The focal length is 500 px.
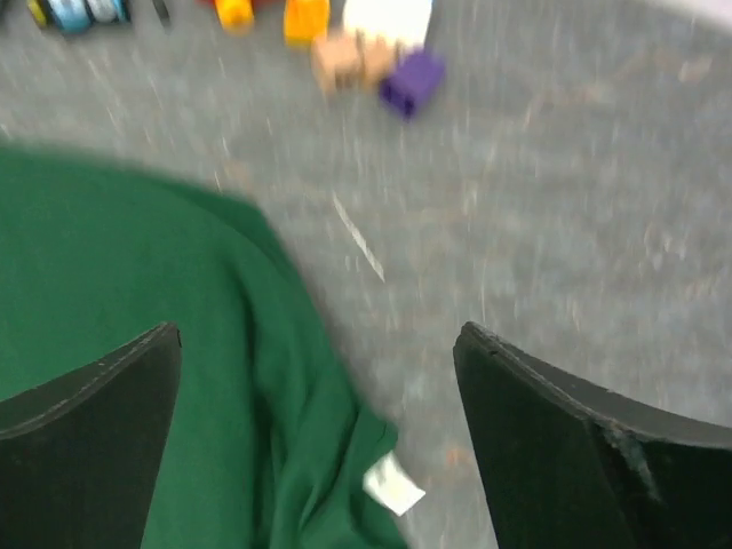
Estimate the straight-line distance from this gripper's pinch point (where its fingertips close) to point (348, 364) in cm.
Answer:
20.0

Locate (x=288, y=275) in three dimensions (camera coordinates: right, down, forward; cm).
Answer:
(-5.2, 0.0, 33.0)

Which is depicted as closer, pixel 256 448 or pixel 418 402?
pixel 256 448

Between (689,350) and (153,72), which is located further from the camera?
(689,350)

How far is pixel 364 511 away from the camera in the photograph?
1.013ft

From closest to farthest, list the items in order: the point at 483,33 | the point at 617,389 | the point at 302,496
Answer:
the point at 302,496, the point at 617,389, the point at 483,33

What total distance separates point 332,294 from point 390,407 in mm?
88

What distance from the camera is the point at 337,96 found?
39.2 cm

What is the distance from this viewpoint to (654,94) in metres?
0.45

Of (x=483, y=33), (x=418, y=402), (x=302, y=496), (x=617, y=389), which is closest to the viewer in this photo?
(x=302, y=496)

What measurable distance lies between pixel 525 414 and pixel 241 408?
0.743ft

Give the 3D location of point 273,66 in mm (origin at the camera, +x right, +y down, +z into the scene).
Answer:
(-74, -165, 388)

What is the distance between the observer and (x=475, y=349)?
0.13 m

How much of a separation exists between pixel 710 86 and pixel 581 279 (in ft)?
0.75

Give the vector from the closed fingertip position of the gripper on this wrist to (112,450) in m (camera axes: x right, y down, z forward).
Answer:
(-0.036, 0.018, -0.053)

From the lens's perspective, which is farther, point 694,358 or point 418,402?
point 694,358

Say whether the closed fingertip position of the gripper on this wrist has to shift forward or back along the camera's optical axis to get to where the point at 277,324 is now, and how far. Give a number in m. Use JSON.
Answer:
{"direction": "forward", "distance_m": 0.161}

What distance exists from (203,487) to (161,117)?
0.868ft

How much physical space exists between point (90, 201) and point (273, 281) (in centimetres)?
13.7

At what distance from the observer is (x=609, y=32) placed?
454 millimetres

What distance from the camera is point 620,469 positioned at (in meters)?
0.07

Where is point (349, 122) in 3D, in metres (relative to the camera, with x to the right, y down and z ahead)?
(-0.014, -0.119, 0.388)

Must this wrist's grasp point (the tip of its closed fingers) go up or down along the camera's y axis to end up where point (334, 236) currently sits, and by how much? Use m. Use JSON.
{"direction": "up", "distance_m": 0.046}

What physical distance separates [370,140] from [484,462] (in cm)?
30.3

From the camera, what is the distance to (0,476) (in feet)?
0.20

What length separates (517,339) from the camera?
37.1 centimetres

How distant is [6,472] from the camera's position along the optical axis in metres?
0.06
